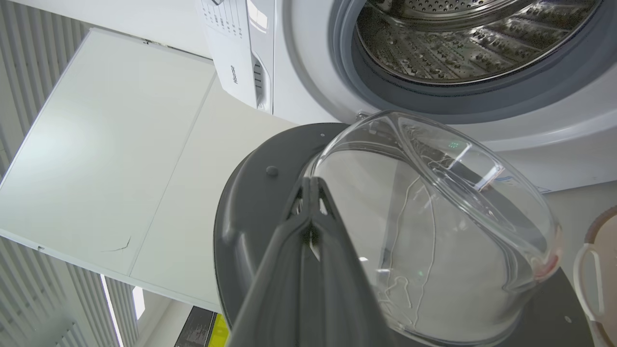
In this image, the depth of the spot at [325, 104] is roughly 476mm.
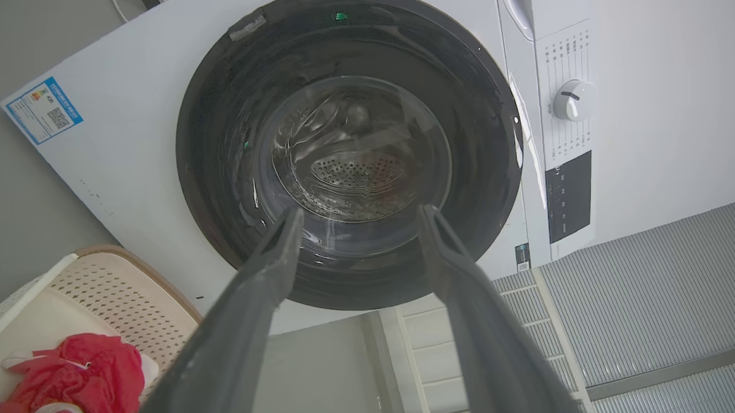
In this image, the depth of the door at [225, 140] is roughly 403mm.
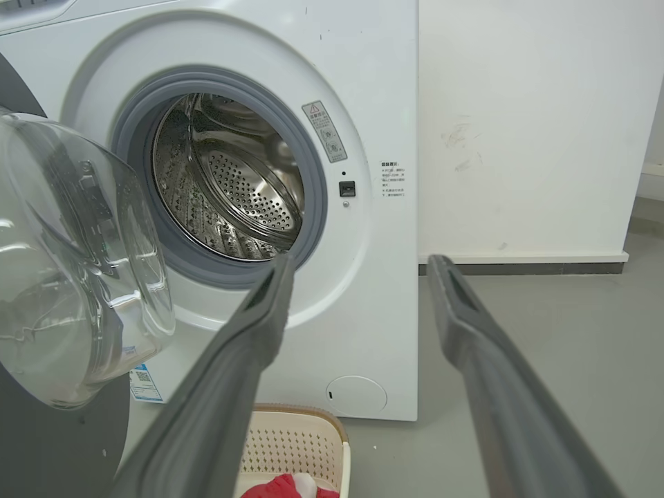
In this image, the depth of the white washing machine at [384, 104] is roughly 405mm.
